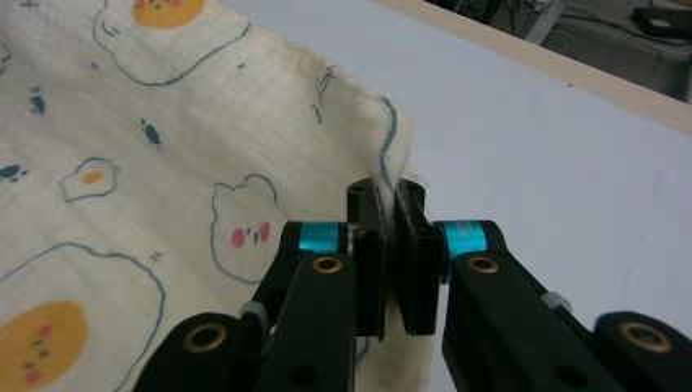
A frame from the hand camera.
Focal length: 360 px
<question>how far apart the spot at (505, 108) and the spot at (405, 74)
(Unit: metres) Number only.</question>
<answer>0.072</answer>
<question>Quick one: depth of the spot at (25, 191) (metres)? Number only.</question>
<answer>0.181</answer>
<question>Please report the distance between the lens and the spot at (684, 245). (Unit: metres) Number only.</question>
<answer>0.179</answer>
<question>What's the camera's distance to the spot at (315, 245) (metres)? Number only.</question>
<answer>0.080</answer>
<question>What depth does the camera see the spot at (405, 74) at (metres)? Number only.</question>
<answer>0.256</answer>
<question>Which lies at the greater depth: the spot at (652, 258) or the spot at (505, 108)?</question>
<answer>spot at (505, 108)</answer>
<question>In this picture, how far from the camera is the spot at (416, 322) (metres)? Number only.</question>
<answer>0.081</answer>
